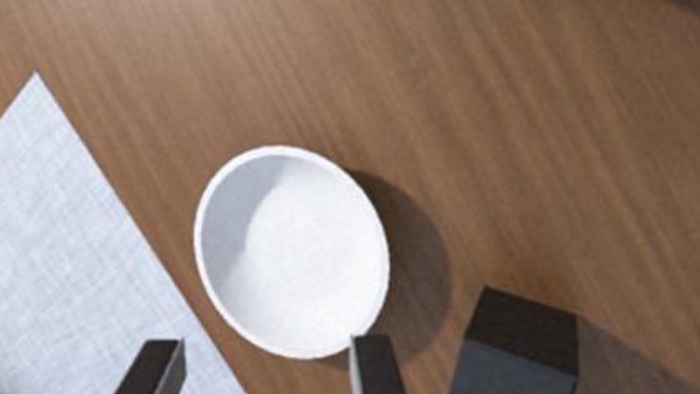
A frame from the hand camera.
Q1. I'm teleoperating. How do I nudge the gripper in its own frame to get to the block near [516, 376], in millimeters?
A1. Right by 68 mm, down by 20 mm, forward by 22 mm.

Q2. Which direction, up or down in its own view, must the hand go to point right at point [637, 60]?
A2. Up.

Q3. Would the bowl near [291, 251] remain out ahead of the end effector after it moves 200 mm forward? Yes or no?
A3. No.

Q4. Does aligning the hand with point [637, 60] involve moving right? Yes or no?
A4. Yes.

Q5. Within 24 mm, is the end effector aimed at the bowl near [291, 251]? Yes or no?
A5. Yes.

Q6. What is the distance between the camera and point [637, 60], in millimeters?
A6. 171 mm.

